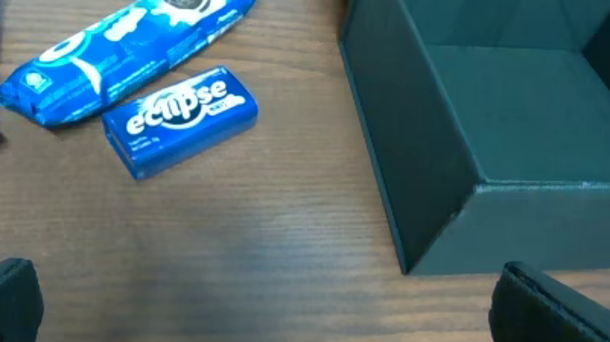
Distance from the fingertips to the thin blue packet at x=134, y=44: 21 centimetres.
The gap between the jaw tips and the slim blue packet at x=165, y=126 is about 17 centimetres.
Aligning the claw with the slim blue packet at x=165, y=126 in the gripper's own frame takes 5 centimetres left and 5 centimetres down.
